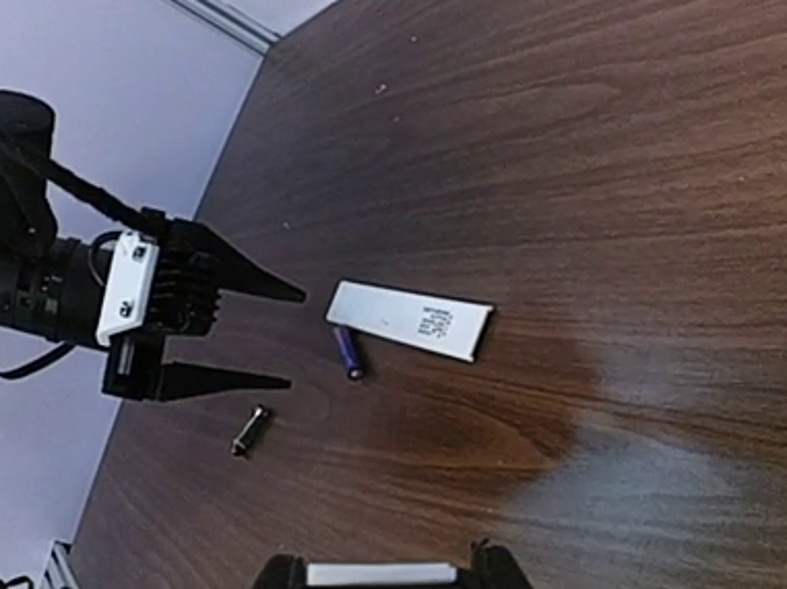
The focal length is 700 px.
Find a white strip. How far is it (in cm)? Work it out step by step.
Position in the image: (436, 325)
Edges: (401, 342), (413, 294)
Size in pixels = √((413 − 401)² + (342 − 294)²) = 49 px
True size ≈ 2.8 cm
Distance = focal length × true size ÷ size in pixels = 700 × 2.8 ÷ 49 = 40.0 cm
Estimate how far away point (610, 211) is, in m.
0.308
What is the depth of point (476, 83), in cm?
45.2
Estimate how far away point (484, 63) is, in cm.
45.5
